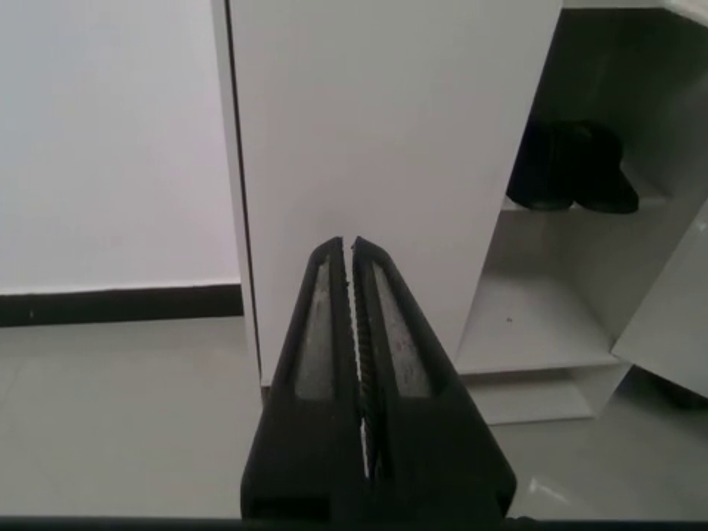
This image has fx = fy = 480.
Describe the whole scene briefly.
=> A dark gripper with its two fingers close together points towards a white cabinet in a room with pale walls and a smooth floor. On the right, the cabinet is open, showing shelves with what looks like a pair of black shoes on one of them. A dark skirting board runs along the base of the wall on the left.
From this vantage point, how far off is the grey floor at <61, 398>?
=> 64.5 cm from the camera.
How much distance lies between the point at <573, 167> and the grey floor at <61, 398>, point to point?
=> The distance is about 71.9 cm.
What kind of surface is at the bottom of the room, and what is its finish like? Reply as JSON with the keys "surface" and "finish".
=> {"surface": "pale floor", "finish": "smooth and slightly shiny"}
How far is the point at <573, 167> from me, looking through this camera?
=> Roughly 55.1 cm from the viewpoint.
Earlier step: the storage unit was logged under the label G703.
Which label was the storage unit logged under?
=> Label G703
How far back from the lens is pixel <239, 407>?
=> I'd say 65.8 cm.
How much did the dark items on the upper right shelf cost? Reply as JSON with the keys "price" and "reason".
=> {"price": null, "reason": "The photo can't show what they cost."}
